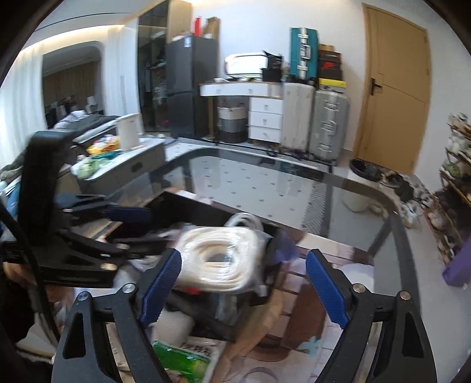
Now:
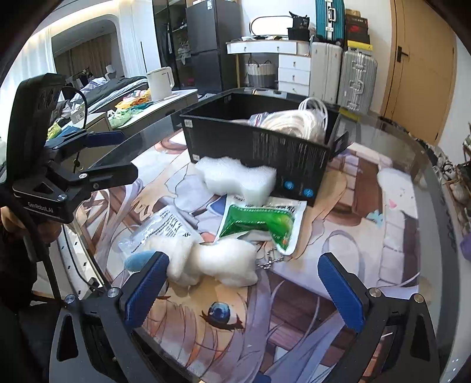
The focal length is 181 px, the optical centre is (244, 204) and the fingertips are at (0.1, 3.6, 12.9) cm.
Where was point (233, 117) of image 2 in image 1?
[165, 221]
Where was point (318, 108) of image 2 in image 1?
[248, 226]
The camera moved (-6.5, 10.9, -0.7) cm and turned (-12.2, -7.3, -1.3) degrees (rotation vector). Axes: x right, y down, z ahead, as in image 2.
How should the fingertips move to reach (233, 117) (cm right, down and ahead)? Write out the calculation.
Same point in image 1: (165, 221)
Lens distortion: too large to triangulate
Depth by eye ≈ 28.0 cm
Right of the camera ≈ -1.8 cm
Down from the camera ≈ -14.7 cm
Offset = (right, down, depth) - fingertips = (-1.8, -14.7, 28.0) - (0.1, 3.6, 12.9) = (-1.9, -18.3, 15.1) cm
Between the fingers? no
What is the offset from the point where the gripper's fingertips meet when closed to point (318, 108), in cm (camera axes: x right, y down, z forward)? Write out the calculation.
Same point in image 1: (248, 226)
Lens distortion: too large to triangulate
Depth by eye ≈ 19.6 cm
Right of the camera ≈ 9.5 cm
Down from the camera ≈ -12.4 cm
Offset = (right, down, depth) - fingertips = (9.5, -12.4, 19.6) - (0.1, 3.6, 12.9) = (9.4, -16.0, 6.7) cm
Between the fingers? no
